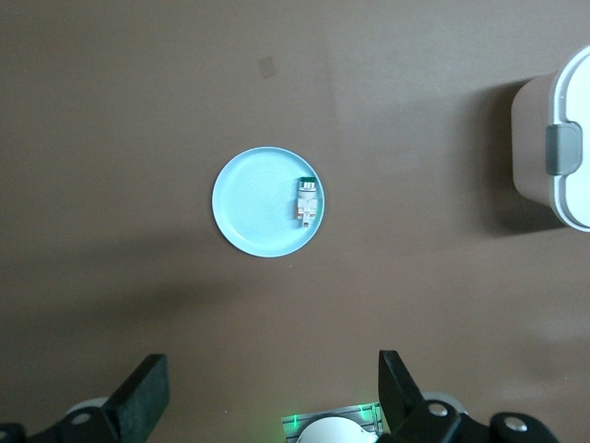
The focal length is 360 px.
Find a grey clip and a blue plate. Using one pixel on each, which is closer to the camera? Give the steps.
Grey clip: pixel (564, 136), depth ≈ 44.0 cm
Blue plate: pixel (254, 189), depth ≈ 60.0 cm
Comparison: 44.0 < 60.0
Closer: grey clip
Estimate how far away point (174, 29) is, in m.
0.55
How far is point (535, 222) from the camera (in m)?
0.62
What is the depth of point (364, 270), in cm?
63.7
